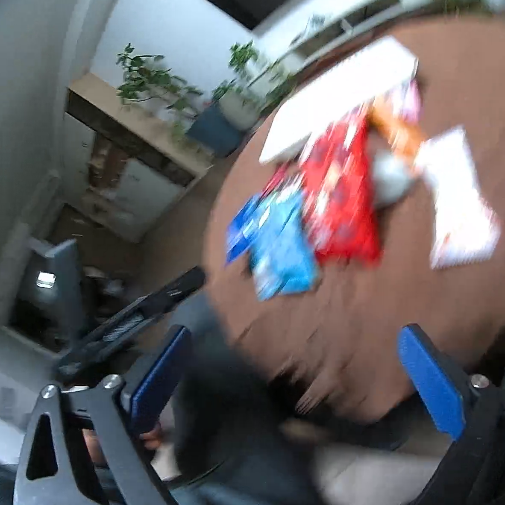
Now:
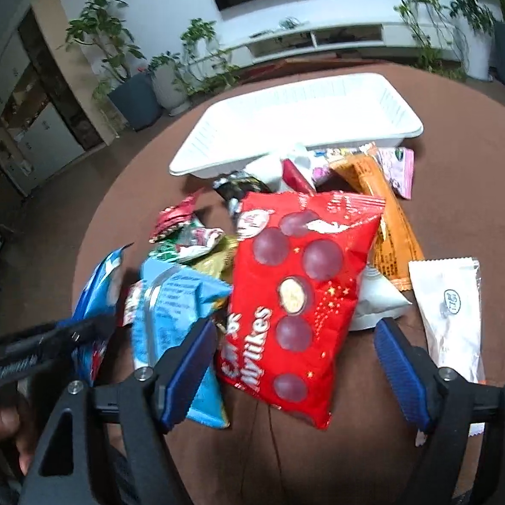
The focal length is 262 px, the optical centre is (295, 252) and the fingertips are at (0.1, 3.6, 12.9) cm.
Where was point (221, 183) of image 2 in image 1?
[295, 152]
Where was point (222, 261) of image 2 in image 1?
[299, 184]
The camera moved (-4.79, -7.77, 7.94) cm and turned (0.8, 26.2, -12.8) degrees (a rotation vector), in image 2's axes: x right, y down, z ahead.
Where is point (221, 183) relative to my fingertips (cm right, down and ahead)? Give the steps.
Match in image 1: (295, 152)
Lens distortion: too large to triangulate
Depth ≈ 23.1 cm
Right of the camera ≈ -6.9 cm
Down from the camera ≈ -6.4 cm
Offset = (right, down, depth) − fingertips = (-6.9, -6.4, 23.1) − (0.1, 3.6, 12.9) = (-7.0, -10.0, 10.2) cm
If I closed now, would that point be between the fingertips? no
